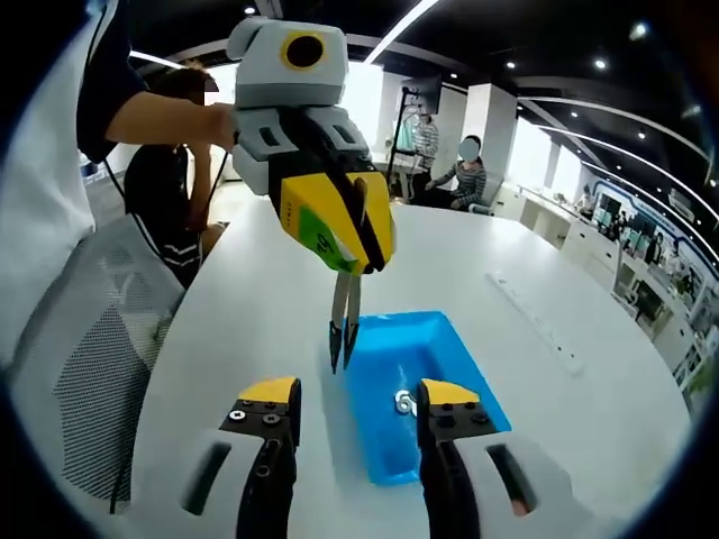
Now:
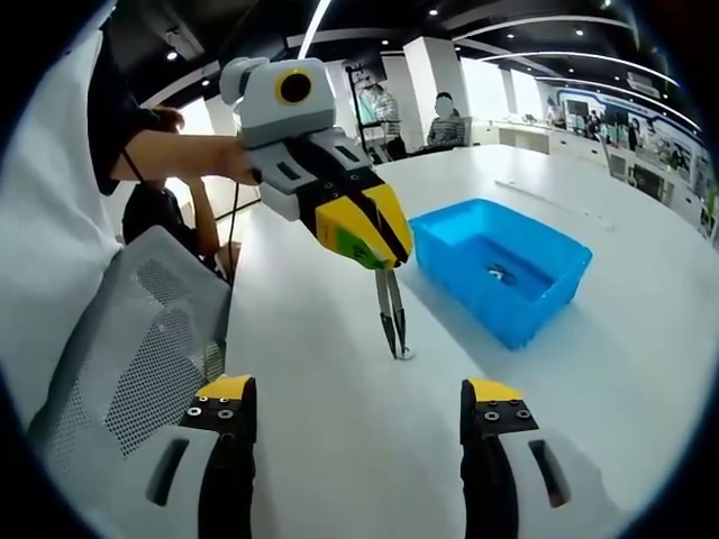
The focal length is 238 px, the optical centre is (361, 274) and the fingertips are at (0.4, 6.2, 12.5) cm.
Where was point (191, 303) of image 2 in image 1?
[143, 294]
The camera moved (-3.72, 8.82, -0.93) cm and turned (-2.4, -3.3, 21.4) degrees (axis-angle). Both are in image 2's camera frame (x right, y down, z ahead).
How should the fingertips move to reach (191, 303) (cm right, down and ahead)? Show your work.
Same point in image 1: (143, 294)
Lens distortion: too large to triangulate
Depth by eye ≈ 24.9 cm
Right of the camera ≈ -22.0 cm
Down from the camera ≈ 3.8 cm
Offset = (right, down, depth) − fingertips = (-22.0, 3.8, 24.9) − (0.4, 6.2, 12.5) = (-22.4, -2.4, 12.4) cm
If I closed now, would that point be between the fingertips? no
